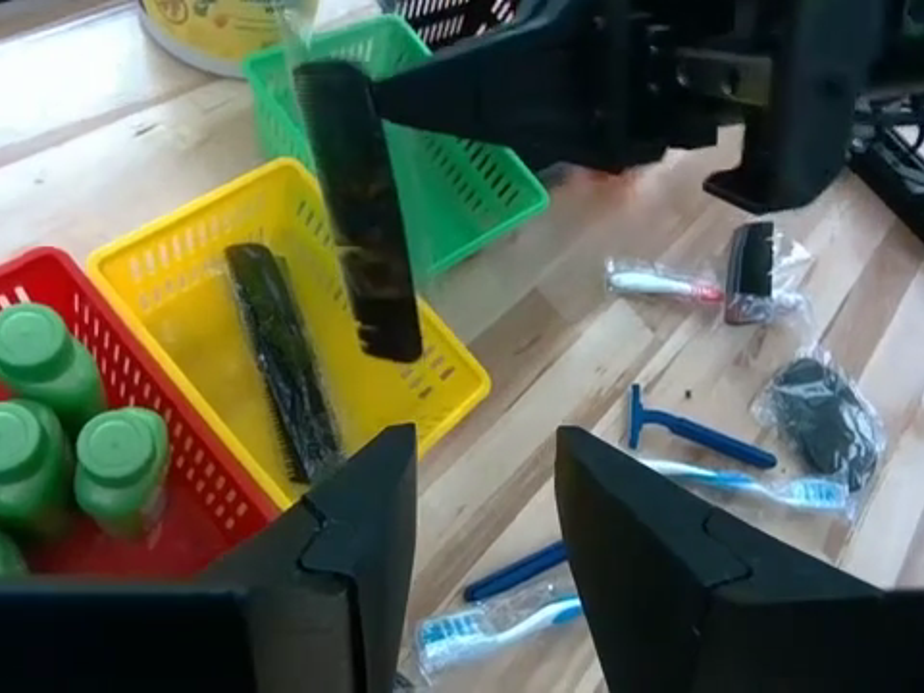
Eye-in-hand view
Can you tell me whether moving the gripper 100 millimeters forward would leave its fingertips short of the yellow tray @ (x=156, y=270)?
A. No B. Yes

B. Yes

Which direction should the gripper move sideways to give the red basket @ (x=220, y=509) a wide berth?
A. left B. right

B. right

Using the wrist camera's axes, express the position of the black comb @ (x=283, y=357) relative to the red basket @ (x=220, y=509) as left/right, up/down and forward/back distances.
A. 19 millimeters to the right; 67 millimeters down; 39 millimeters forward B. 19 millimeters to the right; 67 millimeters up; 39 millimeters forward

B. 19 millimeters to the right; 67 millimeters up; 39 millimeters forward

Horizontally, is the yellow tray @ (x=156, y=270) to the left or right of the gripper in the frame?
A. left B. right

A. left

